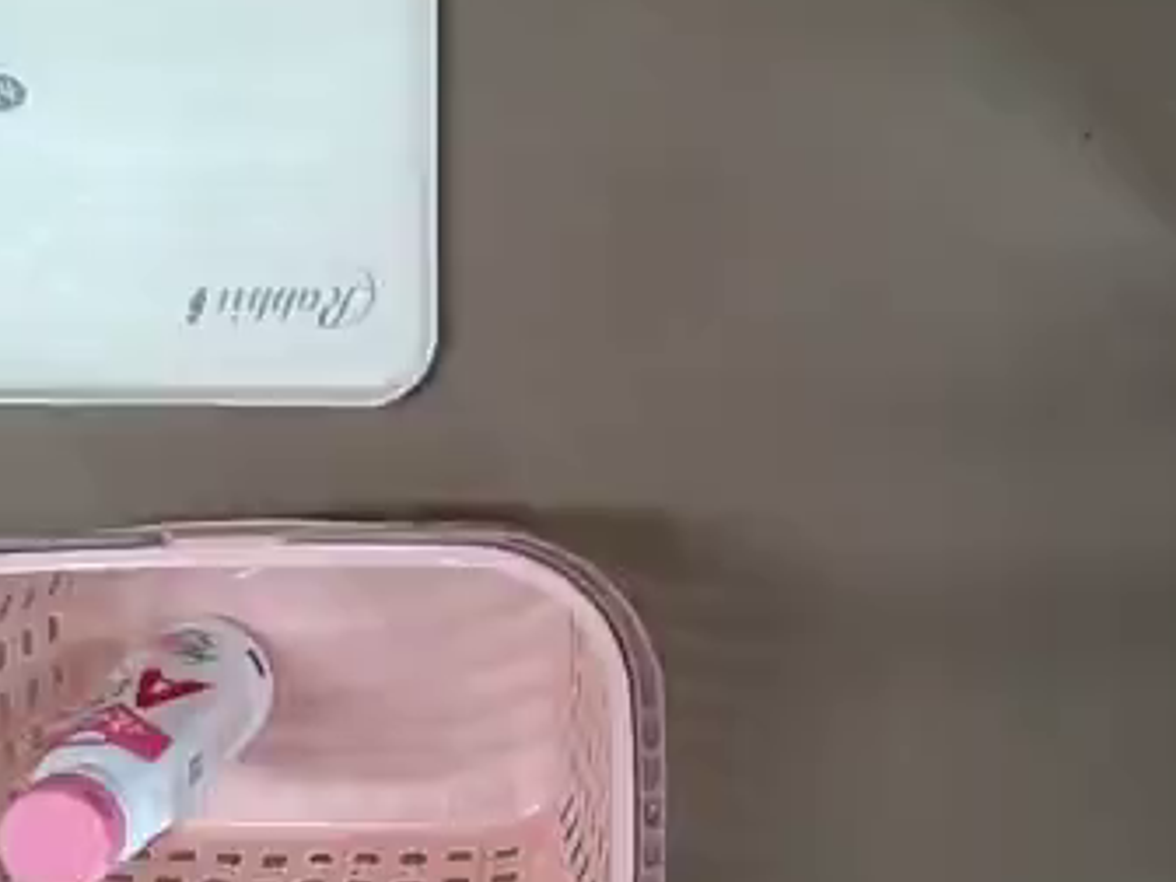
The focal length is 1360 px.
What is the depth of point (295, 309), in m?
0.625
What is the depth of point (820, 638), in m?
0.639
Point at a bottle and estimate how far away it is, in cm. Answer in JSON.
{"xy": [127, 764], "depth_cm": 48.7}
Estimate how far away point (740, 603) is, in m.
0.638
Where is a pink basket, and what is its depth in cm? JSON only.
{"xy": [421, 866], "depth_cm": 62.9}
